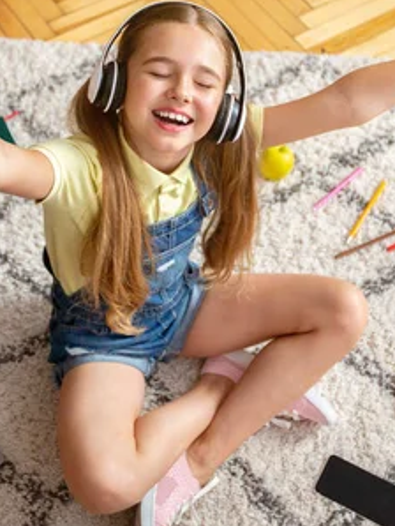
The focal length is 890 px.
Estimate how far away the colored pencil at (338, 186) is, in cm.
167.8
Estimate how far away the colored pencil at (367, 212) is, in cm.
165.6
